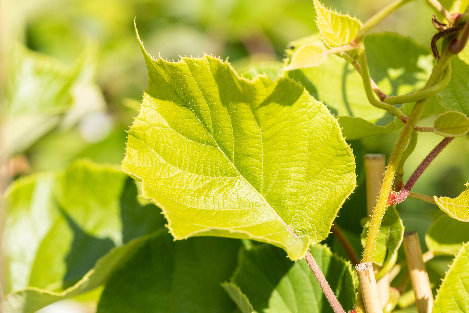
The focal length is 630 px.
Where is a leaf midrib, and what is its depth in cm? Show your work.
Location: (223, 153)
Edge pixels: (162, 59), (294, 236)
Apparent size = sqrt((294 - 162)**2 + (236 - 59)**2) = 221 px
Physical size ~ 10.8 cm
Depth = focal length * physical size / apparent size = 630 * 10.8 / 221 = 30.8 cm
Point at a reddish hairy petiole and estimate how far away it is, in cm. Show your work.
Location: (418, 173)
Edge pixels: (389, 205), (449, 137)
Apparent size = sqrt((449 - 389)**2 + (205 - 137)**2) = 91 px
Physical size ~ 4.3 cm
Depth = focal length * physical size / apparent size = 630 * 4.3 / 91 = 29.8 cm
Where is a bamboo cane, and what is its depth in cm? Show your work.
Location: (373, 178)
Edge pixels: (370, 216), (375, 154)
Apparent size = sqrt((375 - 370)**2 + (216 - 154)**2) = 62 px
Physical size ~ 3.3 cm
Depth = focal length * physical size / apparent size = 630 * 3.3 / 62 = 33.5 cm
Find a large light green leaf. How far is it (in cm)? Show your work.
Location: (238, 154)
Edge pixels: (140, 109), (341, 203)
Apparent size = sqrt((341 - 140)**2 + (203 - 109)**2) = 222 px
Physical size ~ 10.7 cm
Depth = focal length * physical size / apparent size = 630 * 10.7 / 222 = 30.4 cm
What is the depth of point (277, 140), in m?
0.304
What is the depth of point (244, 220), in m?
0.300
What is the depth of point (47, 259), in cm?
46.7
